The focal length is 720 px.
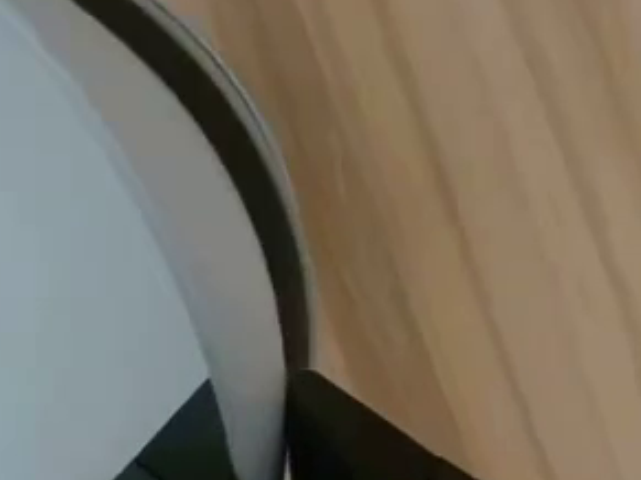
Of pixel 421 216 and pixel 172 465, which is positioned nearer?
pixel 172 465

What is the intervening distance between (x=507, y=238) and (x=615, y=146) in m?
0.044

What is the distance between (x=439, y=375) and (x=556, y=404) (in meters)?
0.041

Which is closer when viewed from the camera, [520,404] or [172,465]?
[172,465]

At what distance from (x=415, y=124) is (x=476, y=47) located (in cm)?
3.0

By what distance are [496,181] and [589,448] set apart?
0.099 m

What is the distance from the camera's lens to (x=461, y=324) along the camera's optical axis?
25.2 cm

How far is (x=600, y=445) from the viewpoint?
26.0 cm

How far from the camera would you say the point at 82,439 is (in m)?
0.137

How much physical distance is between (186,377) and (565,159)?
0.165 metres

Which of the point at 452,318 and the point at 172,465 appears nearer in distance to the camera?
the point at 172,465

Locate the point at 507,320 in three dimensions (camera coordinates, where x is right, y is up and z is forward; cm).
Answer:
(6.2, -2.8, 25.3)

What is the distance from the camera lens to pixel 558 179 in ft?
0.811

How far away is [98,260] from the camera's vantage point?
128mm

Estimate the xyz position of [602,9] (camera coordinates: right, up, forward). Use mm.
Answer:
(86, 71, 241)

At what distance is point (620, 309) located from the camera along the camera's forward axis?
25.4cm

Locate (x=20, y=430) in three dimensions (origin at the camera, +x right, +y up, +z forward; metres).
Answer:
(-0.063, -0.040, 0.141)

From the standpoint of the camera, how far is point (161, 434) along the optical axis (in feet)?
0.256

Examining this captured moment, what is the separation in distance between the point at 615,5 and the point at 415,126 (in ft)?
0.228

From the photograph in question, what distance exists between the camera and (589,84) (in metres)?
0.243

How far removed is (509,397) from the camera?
0.842ft
